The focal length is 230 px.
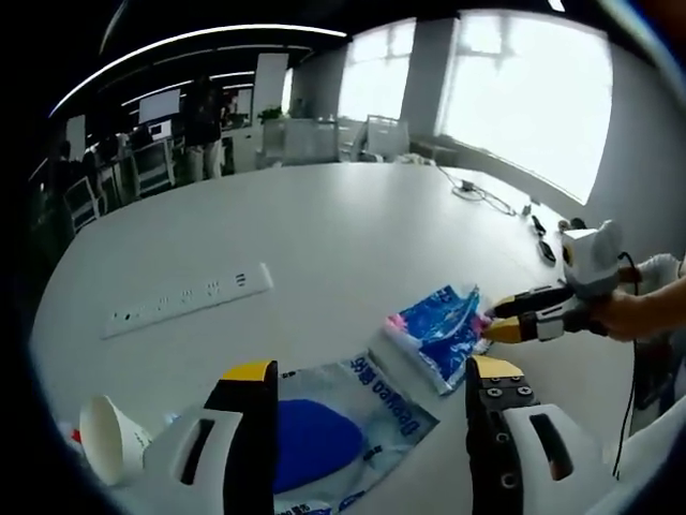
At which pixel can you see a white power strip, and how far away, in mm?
(187,299), 229 mm

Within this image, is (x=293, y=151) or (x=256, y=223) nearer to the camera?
(x=256, y=223)

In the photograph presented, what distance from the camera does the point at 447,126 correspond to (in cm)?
200.4

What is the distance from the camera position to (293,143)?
153.7 centimetres

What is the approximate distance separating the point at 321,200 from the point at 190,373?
1.488ft

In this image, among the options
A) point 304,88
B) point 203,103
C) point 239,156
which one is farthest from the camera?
point 304,88

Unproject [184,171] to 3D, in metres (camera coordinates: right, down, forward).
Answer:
(-1.940, -1.001, 1.706)

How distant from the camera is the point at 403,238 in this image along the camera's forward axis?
421 mm

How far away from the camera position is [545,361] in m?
0.223

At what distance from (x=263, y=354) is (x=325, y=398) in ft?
0.262

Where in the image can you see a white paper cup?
(106, 435)

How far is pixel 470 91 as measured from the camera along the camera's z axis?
5.310 feet

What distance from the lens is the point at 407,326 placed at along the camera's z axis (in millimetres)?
253

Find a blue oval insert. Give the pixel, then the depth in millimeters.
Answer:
(323, 435), 139 millimeters

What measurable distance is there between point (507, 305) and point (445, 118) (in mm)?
2469

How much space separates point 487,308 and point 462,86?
2477mm

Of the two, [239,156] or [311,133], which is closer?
[311,133]

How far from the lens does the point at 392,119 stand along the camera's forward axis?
5.580 ft

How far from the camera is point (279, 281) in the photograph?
28.7 centimetres

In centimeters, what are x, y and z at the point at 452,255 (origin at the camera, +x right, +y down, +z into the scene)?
(16.1, -1.6, 40.0)
